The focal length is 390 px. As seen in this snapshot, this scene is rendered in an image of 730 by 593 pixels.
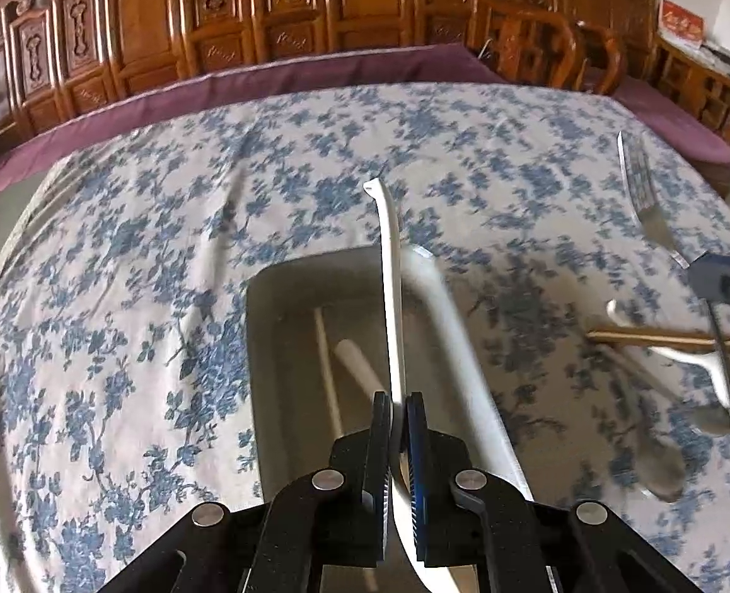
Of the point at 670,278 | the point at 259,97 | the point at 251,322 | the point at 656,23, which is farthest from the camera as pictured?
the point at 656,23

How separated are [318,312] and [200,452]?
0.429ft

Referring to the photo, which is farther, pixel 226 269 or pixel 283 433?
pixel 226 269

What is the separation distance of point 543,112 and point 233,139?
1.519ft

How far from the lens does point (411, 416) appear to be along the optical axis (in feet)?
0.35

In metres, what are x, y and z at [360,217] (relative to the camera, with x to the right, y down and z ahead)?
(-0.005, -0.074, 0.356)

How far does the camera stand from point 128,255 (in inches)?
13.30

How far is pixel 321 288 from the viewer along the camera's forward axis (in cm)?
27.0

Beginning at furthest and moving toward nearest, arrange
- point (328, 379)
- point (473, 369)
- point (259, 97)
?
point (259, 97) > point (328, 379) > point (473, 369)

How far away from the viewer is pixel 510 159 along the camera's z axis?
1.377ft

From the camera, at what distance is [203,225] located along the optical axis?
358 mm

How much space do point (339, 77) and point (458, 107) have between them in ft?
1.58

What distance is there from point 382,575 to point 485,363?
0.515 ft

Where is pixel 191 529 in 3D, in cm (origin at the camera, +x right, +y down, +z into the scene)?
(-3.6, 4.6, 6.2)

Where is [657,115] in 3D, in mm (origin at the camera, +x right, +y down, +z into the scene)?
(820, -534, 786)

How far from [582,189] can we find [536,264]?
0.16 m

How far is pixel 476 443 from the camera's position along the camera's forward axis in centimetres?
21.4

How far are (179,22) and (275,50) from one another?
33.7 centimetres

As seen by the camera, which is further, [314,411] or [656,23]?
[656,23]

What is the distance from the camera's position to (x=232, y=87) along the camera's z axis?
867 millimetres

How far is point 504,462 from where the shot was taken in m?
0.17

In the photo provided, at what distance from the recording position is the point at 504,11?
2.581 feet

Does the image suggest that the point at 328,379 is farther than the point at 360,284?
No
